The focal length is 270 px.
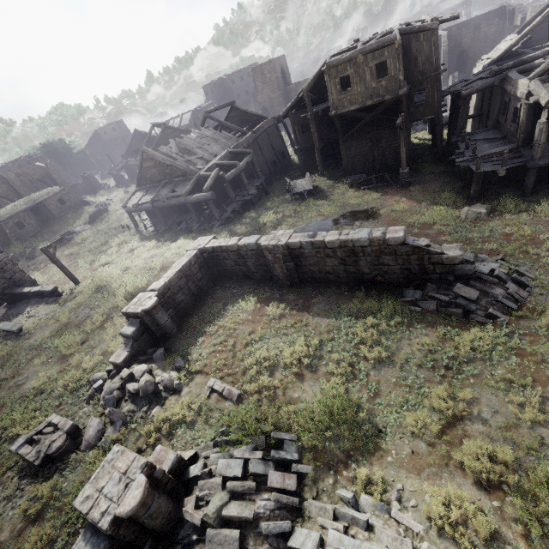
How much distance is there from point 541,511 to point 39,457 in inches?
503

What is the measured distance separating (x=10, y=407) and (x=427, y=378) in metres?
16.1

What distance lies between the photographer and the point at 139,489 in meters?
5.82

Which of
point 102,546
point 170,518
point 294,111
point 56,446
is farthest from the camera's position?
point 294,111

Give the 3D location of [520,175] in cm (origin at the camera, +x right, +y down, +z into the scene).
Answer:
(1430, -576, 1597)

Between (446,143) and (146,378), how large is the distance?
29.0m

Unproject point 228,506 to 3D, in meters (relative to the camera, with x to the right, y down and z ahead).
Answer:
(-1.04, 5.27, 6.24)

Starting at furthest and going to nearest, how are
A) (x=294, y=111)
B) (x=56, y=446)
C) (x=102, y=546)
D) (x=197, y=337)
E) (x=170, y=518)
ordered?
1. (x=294, y=111)
2. (x=197, y=337)
3. (x=56, y=446)
4. (x=170, y=518)
5. (x=102, y=546)

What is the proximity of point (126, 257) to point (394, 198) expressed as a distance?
21217 mm

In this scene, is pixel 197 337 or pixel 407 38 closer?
pixel 197 337

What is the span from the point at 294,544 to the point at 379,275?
908cm

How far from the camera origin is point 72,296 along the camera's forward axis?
17016 millimetres

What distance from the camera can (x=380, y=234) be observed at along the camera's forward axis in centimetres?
1053

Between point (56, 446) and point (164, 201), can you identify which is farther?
point (164, 201)

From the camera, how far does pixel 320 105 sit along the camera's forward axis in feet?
79.2

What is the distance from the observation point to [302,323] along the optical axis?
1127 cm

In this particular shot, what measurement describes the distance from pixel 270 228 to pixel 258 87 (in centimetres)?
4055

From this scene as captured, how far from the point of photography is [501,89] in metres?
17.8

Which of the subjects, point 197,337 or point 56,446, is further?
point 197,337

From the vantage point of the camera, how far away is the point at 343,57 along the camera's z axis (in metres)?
18.2

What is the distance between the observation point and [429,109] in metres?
20.3

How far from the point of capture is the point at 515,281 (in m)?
9.93

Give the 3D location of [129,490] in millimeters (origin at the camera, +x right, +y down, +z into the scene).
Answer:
(-3089, 4611, 5867)
